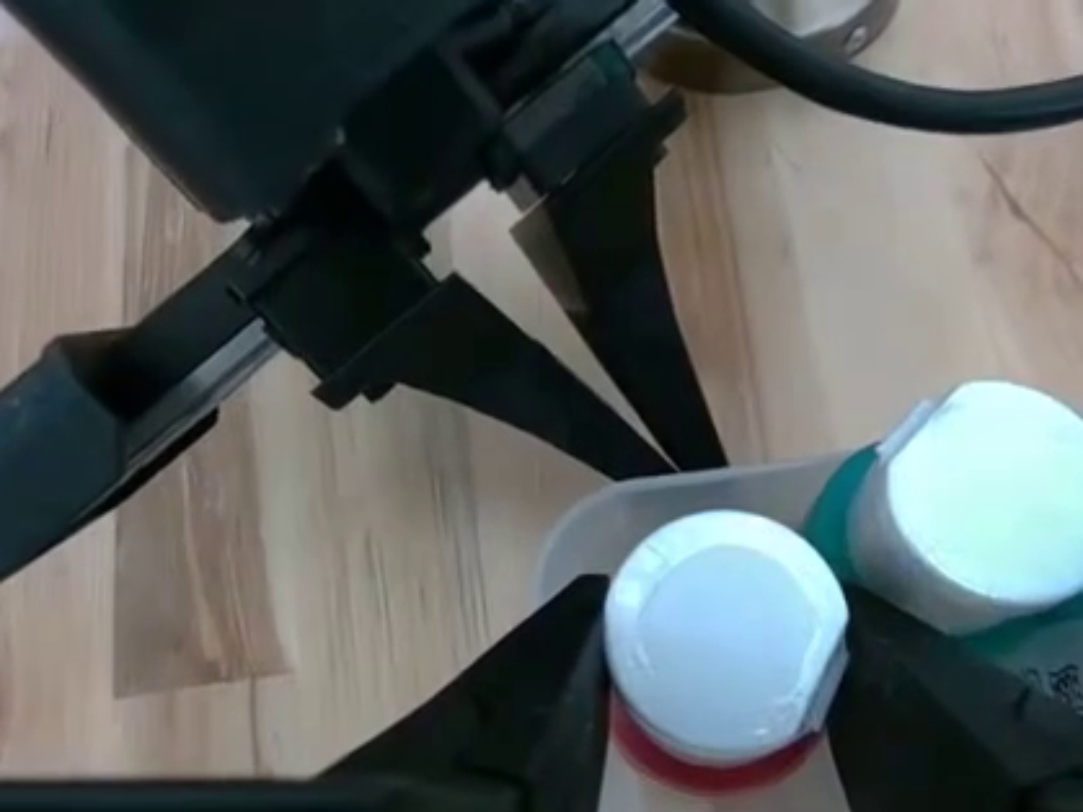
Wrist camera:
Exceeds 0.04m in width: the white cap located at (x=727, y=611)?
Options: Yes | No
No

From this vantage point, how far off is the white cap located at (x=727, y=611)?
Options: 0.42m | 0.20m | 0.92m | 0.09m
0.09m

